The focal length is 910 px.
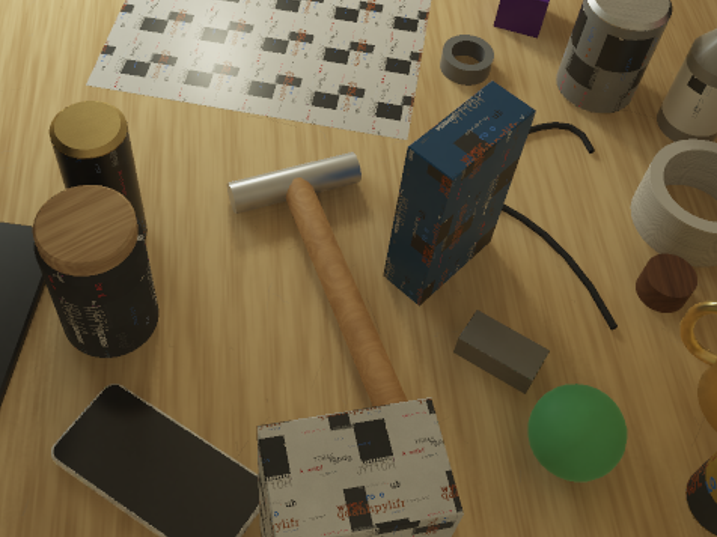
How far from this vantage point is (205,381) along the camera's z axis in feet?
2.204

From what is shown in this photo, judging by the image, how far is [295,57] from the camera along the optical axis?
0.861 metres

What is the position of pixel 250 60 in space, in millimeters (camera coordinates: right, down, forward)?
(-102, -197, 854)

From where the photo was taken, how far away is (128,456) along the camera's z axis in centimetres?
62.8

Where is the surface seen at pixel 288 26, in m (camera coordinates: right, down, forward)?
(-0.069, -0.237, 0.883)

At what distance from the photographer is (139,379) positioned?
66.8cm

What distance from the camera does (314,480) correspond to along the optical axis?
46.0 centimetres

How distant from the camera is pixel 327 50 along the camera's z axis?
2.853ft

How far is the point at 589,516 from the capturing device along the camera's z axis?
0.640 m

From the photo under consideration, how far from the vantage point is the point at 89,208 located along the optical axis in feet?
1.947

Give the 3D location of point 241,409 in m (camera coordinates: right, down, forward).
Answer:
(-0.085, 0.103, 0.662)

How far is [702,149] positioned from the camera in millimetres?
772
